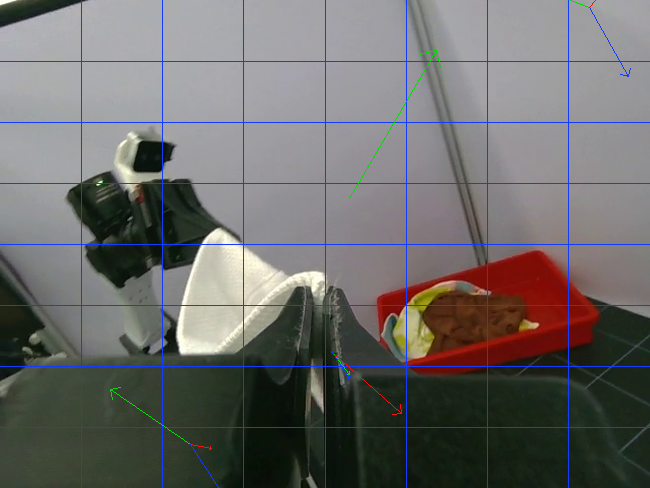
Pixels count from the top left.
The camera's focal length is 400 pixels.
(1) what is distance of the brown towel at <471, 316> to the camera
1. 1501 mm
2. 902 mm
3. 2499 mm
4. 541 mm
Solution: 2. 902 mm
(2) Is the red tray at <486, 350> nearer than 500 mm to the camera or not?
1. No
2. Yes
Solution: 1. No
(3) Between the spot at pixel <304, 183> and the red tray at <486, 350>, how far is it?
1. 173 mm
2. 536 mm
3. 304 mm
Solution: 2. 536 mm
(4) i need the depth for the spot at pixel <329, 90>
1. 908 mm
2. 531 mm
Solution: 1. 908 mm
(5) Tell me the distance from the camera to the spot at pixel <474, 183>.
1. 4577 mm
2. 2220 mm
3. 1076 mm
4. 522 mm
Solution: 3. 1076 mm
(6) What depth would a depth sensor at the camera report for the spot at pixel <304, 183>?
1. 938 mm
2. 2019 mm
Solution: 1. 938 mm
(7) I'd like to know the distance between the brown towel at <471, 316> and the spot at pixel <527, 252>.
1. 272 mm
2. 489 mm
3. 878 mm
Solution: 1. 272 mm
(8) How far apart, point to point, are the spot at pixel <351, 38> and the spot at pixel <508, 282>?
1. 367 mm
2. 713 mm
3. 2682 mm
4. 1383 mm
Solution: 2. 713 mm
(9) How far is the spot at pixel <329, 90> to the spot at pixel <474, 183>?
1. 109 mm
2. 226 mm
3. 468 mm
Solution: 3. 468 mm
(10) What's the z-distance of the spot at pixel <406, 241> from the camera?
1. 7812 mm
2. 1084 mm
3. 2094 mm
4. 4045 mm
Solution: 2. 1084 mm
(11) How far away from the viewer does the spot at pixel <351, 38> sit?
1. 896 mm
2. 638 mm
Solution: 1. 896 mm
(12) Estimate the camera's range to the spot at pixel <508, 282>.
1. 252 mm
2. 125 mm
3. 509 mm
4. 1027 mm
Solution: 4. 1027 mm
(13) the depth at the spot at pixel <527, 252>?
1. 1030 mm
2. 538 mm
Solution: 1. 1030 mm
